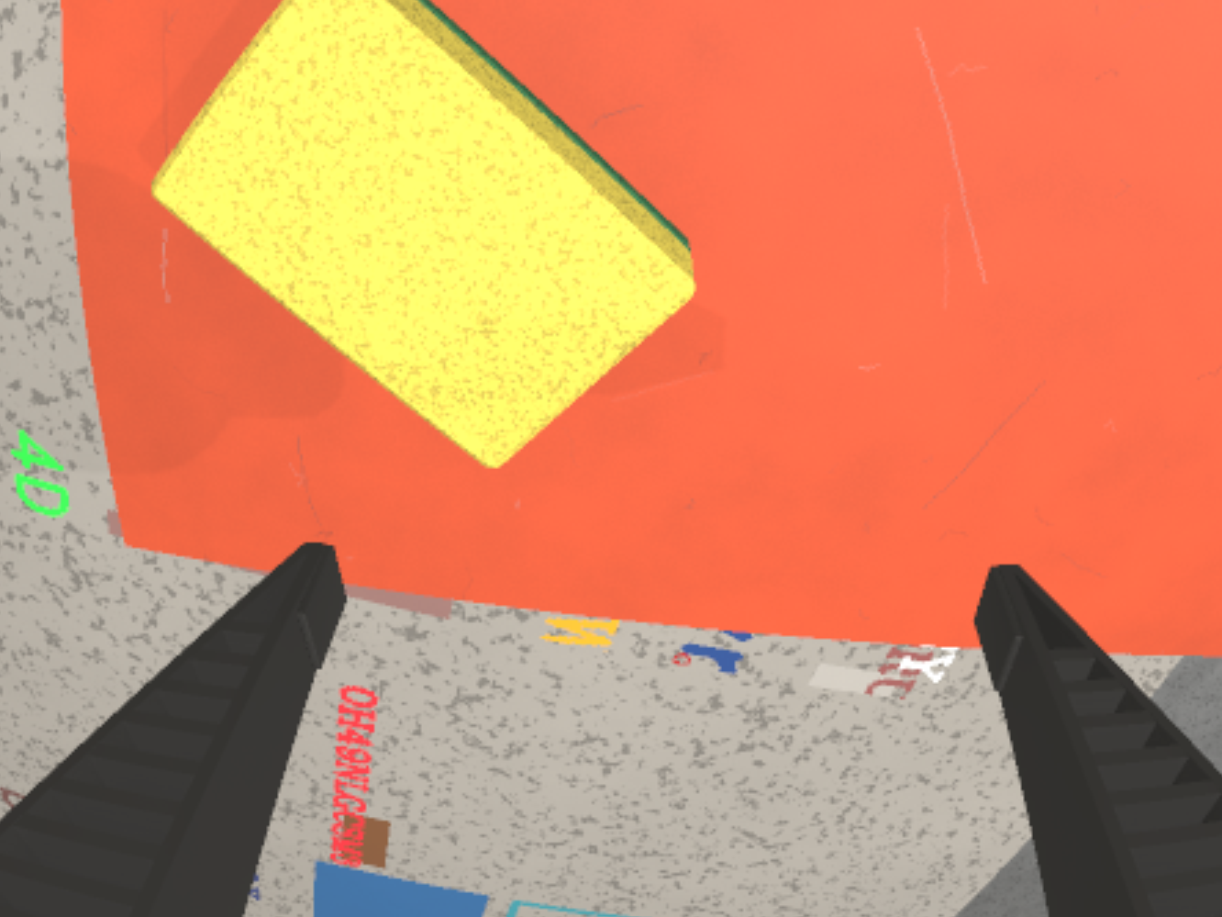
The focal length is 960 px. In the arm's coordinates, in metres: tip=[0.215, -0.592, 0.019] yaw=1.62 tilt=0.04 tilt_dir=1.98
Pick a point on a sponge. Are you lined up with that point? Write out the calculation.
Sponge: at (422, 207)
Spot straight below the gripper: (654, 356)
Offset right in the image ≈ -0.045 m
Offset up in the image ≈ 0.046 m
Image right, in the arm's axes = (cos(yaw), sin(yaw)) = (cos(1.62), sin(1.62)) = (-0.049, 0.999)
Image up, in the arm's axes = (-sin(yaw), cos(yaw)) = (-0.999, -0.049)
Move = offset right · image right + offset up · image up = -0.045 · (-0.049, 0.999) + 0.046 · (-0.999, -0.049) = (-0.044, -0.047) m
Goal = tip + move = (0.215, -0.592) + (-0.044, -0.047) = (0.171, -0.639) m
Length of the move = √((-0.044)² + (-0.047)²) = 0.064 m
Lined up (within 0.02 m)? 0.064 ≥ 0.02, so no
